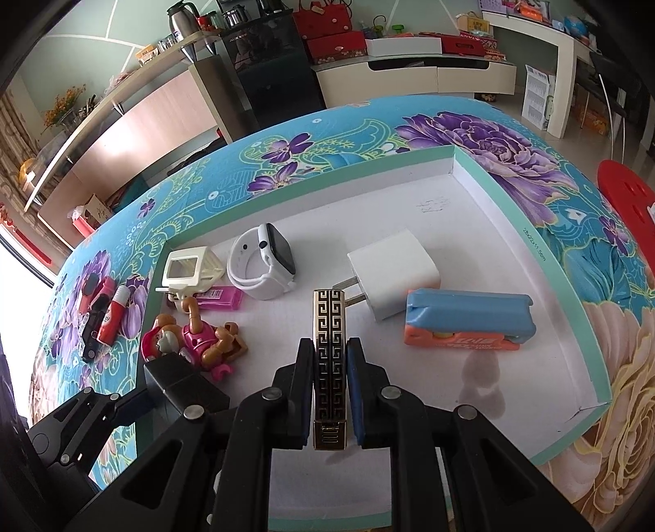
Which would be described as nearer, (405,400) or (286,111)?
(405,400)

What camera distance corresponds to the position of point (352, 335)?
5.76 inches

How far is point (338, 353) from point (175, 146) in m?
1.572

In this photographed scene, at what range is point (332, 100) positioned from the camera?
100.6cm

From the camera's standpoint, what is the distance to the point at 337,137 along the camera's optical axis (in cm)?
26.7

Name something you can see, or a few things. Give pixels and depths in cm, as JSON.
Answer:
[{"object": "gold lighter", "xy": [329, 360], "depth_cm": 11.2}]

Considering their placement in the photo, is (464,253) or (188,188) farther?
(188,188)

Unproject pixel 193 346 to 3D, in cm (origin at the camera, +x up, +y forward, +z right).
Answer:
(-4.2, 14.2, -8.6)

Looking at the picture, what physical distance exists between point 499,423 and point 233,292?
19.3cm

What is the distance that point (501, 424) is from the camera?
95 mm

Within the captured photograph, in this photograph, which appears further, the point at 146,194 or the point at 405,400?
the point at 146,194

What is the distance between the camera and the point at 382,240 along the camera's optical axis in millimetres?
145

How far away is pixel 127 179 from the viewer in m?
1.144

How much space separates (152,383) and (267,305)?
3.77 inches

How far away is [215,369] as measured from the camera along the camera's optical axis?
14.3cm

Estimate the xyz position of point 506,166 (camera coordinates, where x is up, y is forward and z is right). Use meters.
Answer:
(0.116, 0.185, 0.182)

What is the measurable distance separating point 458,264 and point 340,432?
126mm

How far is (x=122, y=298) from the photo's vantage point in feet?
0.728
